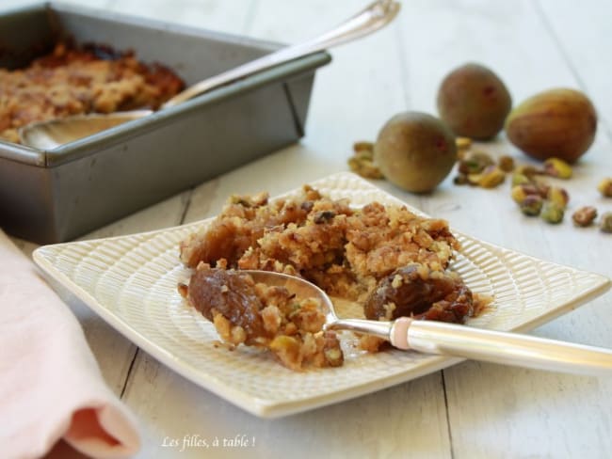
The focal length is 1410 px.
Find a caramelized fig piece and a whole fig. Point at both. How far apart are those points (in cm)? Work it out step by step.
Caramelized fig piece: pixel (420, 296), depth: about 51.3 cm
Whole fig: pixel (554, 125), depth: about 72.3 cm
Gap in the image plane: about 11.5 cm
Depth gap = 72.3 - 51.3 = 21.0 cm
Straight-line distance = sqrt(gap in the image plane^2 + depth gap^2) = sqrt(11.5^2 + 21.0^2) = 23.9 cm
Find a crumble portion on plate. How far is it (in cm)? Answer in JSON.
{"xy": [324, 259], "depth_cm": 55.8}
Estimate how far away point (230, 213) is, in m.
0.575
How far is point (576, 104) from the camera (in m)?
0.717
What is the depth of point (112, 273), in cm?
55.5
